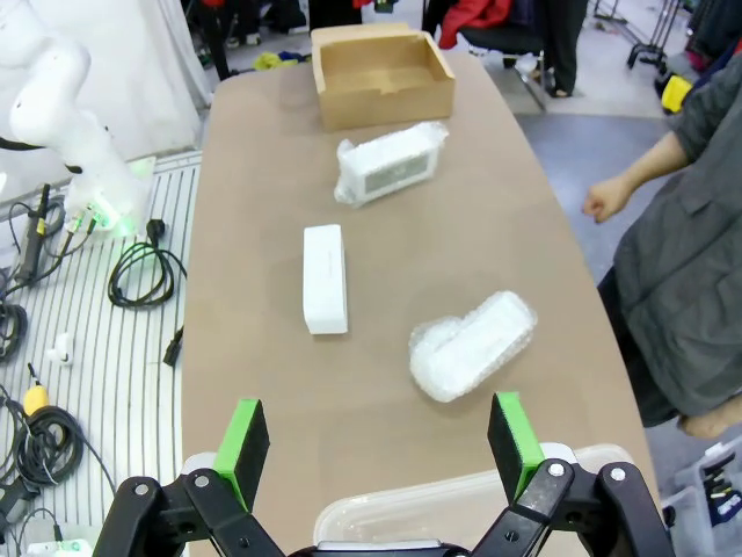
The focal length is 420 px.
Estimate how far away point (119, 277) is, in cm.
75.2
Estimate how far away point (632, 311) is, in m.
0.643
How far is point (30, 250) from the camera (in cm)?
74.2
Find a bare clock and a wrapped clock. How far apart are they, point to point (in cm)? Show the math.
Bare clock: at (326, 277), depth ≈ 50.6 cm
Wrapped clock: at (474, 344), depth ≈ 44.5 cm
Offset in the image plane ≈ 18.0 cm
Depth offset = 50.6 - 44.5 = 6.1 cm
Total distance = √(offset in the image plane² + depth offset²) = √(18.0² + 6.1²) = 19.0 cm
